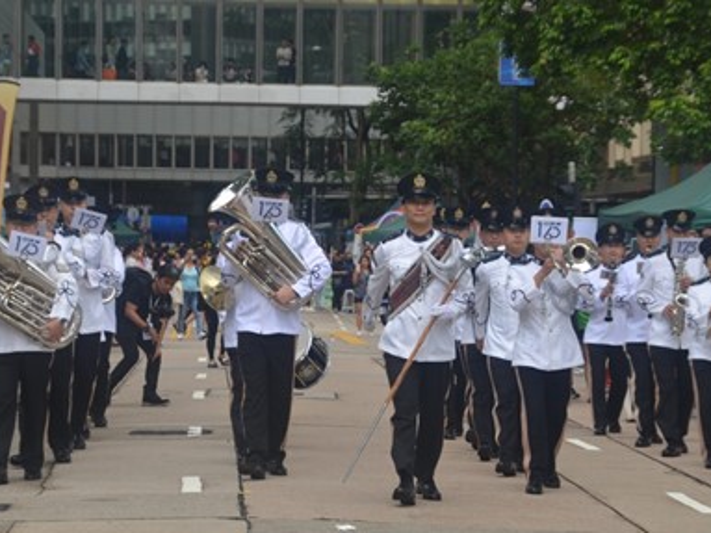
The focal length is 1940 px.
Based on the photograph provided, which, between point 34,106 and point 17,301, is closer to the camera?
point 17,301

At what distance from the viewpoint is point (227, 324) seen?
14.2 m

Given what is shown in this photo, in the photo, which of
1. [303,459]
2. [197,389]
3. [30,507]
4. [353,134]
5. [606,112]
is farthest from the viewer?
[353,134]

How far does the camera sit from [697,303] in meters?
16.0

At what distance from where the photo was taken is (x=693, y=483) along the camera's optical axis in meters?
14.3

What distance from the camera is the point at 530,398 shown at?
528 inches

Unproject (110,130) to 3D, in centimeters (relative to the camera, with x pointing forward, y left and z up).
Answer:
(7933, 1003, 555)

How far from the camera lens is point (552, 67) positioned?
30.7 m

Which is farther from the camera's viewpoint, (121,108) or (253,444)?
(121,108)

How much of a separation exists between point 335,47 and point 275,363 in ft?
152

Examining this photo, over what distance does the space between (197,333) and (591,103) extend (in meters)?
10.8

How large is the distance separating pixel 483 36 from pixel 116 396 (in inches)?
1063

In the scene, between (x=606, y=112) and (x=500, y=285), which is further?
(x=606, y=112)

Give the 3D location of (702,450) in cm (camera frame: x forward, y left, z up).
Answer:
(1607, -289, -153)

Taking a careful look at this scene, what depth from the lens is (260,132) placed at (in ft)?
257

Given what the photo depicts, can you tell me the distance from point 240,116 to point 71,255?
6244 cm

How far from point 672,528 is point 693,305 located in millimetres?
4535

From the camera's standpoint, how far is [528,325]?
1348 centimetres

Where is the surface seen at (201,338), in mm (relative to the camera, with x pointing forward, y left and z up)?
(38900, 3093, -1453)

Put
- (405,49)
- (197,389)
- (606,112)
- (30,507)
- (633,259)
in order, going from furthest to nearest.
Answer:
(405,49), (606,112), (197,389), (633,259), (30,507)

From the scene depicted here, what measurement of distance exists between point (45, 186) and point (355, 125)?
170ft

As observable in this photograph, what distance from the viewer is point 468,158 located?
47.3 metres

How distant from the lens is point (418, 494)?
12669 mm
